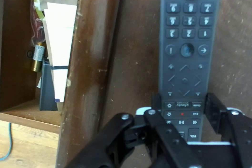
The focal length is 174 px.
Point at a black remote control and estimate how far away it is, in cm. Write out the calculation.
Pixel: (186, 58)
Endpoints: (159, 67), (210, 69)
Span in pixels = sqrt((210 - 159)^2 + (69 - 67)^2) = 51 px
Real span: about 4.5 cm
Depth = focal length * real span / span in pixels = 174 * 4.5 / 51 = 15.4 cm
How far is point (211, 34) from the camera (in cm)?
14.7
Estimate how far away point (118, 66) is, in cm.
18.5
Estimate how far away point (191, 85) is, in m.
0.158
